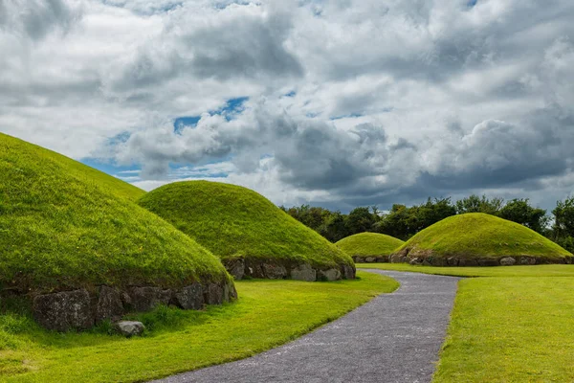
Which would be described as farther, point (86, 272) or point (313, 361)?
point (86, 272)

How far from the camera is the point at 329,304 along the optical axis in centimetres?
2259

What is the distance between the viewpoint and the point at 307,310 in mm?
20312

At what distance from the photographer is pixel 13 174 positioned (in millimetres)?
21828

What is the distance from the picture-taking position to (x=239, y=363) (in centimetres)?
1218

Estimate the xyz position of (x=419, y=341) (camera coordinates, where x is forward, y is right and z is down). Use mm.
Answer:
(13992, 3921, 4430)

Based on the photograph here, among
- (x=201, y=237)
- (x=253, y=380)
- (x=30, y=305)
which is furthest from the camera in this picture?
(x=201, y=237)

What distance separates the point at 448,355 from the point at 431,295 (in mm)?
15872

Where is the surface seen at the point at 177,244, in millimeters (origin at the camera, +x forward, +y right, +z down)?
(22609, -5238, 2539)

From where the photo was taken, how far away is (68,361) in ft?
41.5

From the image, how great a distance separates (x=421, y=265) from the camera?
72.4 m

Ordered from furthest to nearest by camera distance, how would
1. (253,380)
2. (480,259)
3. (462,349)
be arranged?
1. (480,259)
2. (462,349)
3. (253,380)

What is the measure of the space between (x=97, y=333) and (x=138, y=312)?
6.56 ft

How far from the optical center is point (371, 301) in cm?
2517

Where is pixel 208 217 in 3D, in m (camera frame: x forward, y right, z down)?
(47.34, -7.90, 2.63)

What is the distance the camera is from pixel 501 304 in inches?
823

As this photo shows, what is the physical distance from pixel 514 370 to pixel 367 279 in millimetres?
32635

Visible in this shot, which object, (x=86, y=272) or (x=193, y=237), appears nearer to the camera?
(x=86, y=272)

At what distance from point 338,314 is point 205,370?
9185mm

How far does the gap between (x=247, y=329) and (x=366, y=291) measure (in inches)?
612

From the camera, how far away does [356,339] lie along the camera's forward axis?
48.1ft

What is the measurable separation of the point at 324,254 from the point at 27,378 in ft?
112
